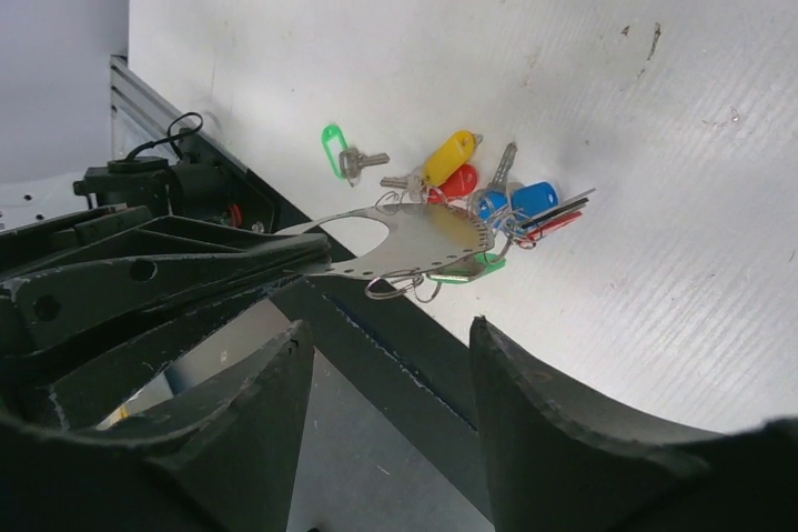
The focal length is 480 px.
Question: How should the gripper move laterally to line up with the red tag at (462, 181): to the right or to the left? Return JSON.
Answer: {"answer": "right"}

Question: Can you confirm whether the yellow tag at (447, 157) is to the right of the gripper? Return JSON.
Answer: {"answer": true}

